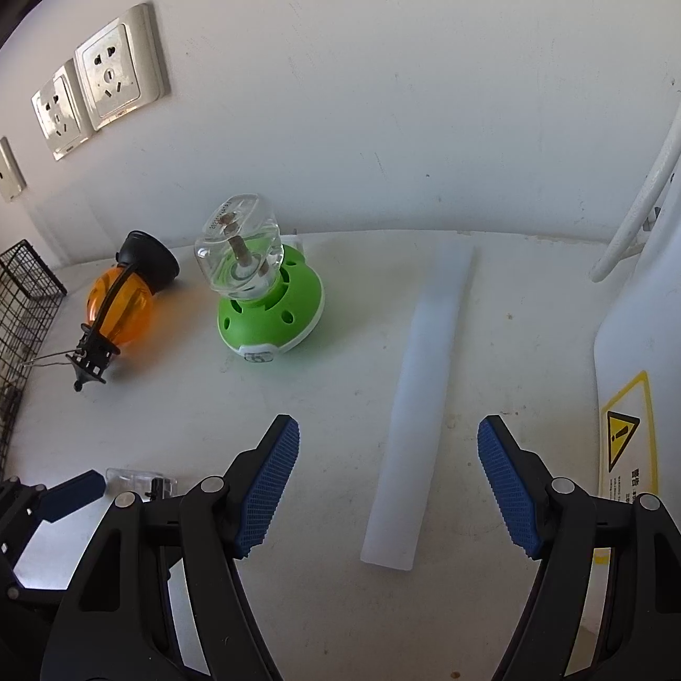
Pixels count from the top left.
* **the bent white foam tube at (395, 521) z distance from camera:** 12.6 cm
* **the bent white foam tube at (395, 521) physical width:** 2.4 cm
